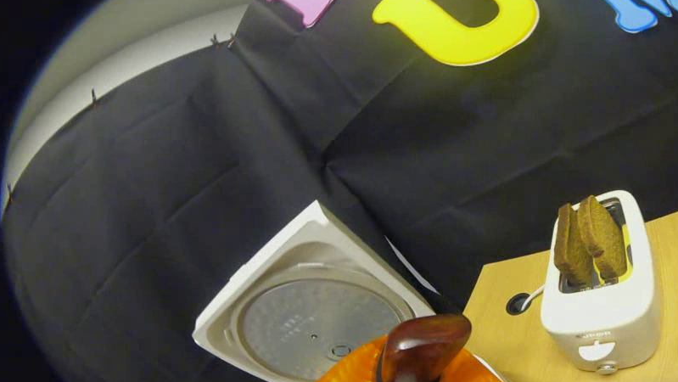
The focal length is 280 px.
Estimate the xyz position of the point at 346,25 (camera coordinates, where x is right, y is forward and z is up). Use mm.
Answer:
(-13, 562, 465)

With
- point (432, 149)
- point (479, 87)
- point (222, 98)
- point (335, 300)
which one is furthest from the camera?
point (222, 98)

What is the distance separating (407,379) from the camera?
73mm

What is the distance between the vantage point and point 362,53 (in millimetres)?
572

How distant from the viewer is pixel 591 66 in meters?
0.27

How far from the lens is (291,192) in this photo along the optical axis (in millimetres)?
766

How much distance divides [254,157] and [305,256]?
2.077 feet

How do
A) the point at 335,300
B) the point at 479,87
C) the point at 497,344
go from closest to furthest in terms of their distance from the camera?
the point at 335,300
the point at 497,344
the point at 479,87

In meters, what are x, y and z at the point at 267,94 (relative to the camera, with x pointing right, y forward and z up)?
(-0.221, 0.735, 0.317)

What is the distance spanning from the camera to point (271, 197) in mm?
800

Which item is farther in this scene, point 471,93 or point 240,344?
point 471,93

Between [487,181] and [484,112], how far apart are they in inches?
6.96

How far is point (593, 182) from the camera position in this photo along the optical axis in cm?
36.2

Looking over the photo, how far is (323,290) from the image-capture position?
0.23 meters

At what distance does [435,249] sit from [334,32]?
70.4 cm

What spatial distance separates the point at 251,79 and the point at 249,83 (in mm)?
16

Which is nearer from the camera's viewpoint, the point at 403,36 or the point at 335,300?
the point at 335,300

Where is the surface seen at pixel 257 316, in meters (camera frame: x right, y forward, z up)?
(-0.090, 0.241, -0.137)

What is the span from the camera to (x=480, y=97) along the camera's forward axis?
467 millimetres

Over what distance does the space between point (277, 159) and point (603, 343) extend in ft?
2.61

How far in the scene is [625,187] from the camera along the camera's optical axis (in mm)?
304

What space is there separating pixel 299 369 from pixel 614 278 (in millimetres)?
355

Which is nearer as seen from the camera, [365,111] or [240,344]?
[240,344]
